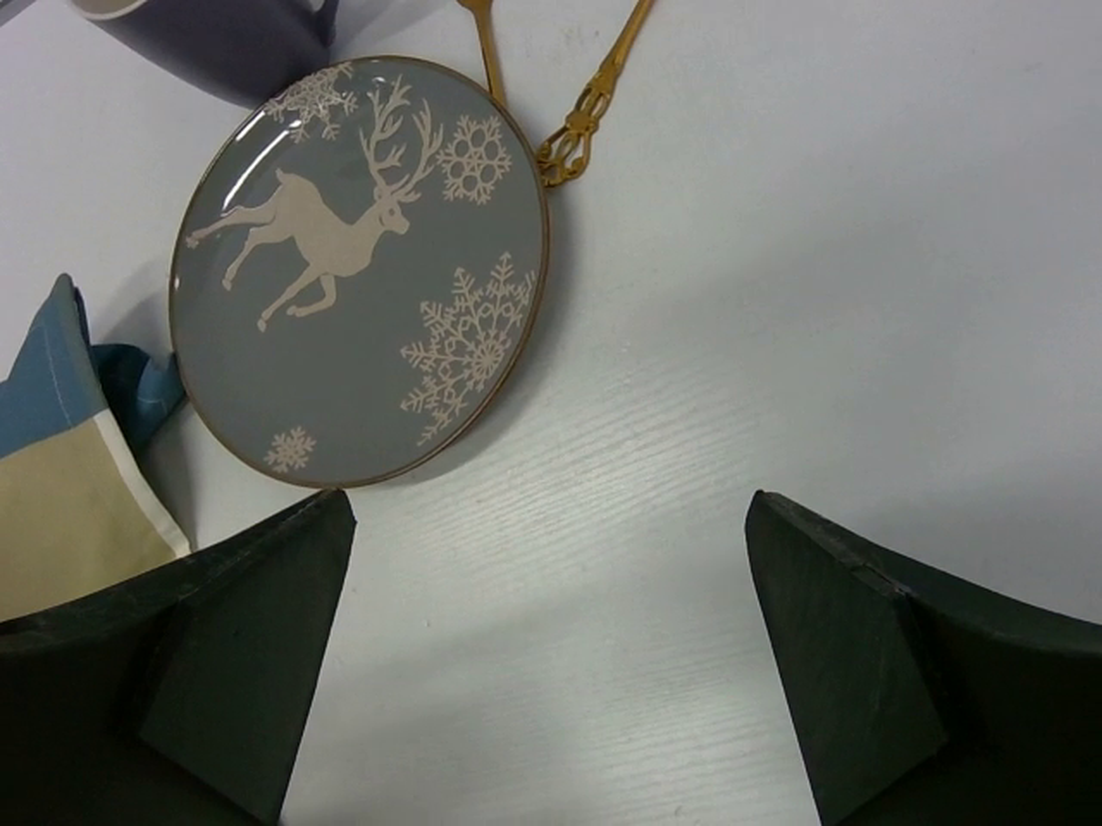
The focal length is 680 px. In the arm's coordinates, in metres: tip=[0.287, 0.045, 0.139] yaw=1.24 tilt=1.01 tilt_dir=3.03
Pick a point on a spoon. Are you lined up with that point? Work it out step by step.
Spoon: pixel (488, 33)
Spot straight below the gripper: (663, 499)
Error right in the picture ~ -0.080 m
Error up in the picture ~ 0.229 m
Picture right, in the arm's axes = (cos(yaw), sin(yaw)) = (cos(1.24), sin(1.24)) = (0.325, 0.946)
Picture up, in the arm's axes = (-sin(yaw), cos(yaw)) = (-0.946, 0.325)
Move = error right * picture right + error up * picture up = -0.080 * (0.325, 0.946) + 0.229 * (-0.946, 0.325) = (-0.243, -0.001) m
New position = tip + move = (0.287, 0.045) + (-0.243, -0.001) = (0.044, 0.044) m
Length of the move = sqrt((-0.243)**2 + (-0.001)**2) = 0.243 m
Lined up (within 0.02 m)? 0.243 >= 0.02, so no
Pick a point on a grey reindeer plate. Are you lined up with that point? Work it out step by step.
Grey reindeer plate: pixel (362, 257)
Spot straight below the gripper: (663, 499)
Error right in the picture ~ -0.145 m
Error up in the picture ~ 0.120 m
Picture right, in the arm's axes = (cos(yaw), sin(yaw)) = (cos(1.24), sin(1.24)) = (0.325, 0.946)
Picture up, in the arm's axes = (-sin(yaw), cos(yaw)) = (-0.946, 0.325)
Move = error right * picture right + error up * picture up = -0.145 * (0.325, 0.946) + 0.120 * (-0.946, 0.325) = (-0.161, -0.098) m
New position = tip + move = (0.287, 0.045) + (-0.161, -0.098) = (0.126, -0.053) m
Length of the move = sqrt((-0.161)**2 + (-0.098)**2) = 0.188 m
Lined up (within 0.02 m)? 0.188 >= 0.02, so no
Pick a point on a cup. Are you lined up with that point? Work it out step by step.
Cup: pixel (243, 50)
Spot straight below the gripper: (663, 499)
Error right in the picture ~ -0.192 m
Error up in the picture ~ 0.220 m
Picture right, in the arm's axes = (cos(yaw), sin(yaw)) = (cos(1.24), sin(1.24)) = (0.325, 0.946)
Picture up, in the arm's axes = (-sin(yaw), cos(yaw)) = (-0.946, 0.325)
Move = error right * picture right + error up * picture up = -0.192 * (0.325, 0.946) + 0.220 * (-0.946, 0.325) = (-0.271, -0.110) m
New position = tip + move = (0.287, 0.045) + (-0.271, -0.110) = (0.016, -0.065) m
Length of the move = sqrt((-0.271)**2 + (-0.110)**2) = 0.292 m
Lined up (within 0.02 m)? 0.292 >= 0.02, so no
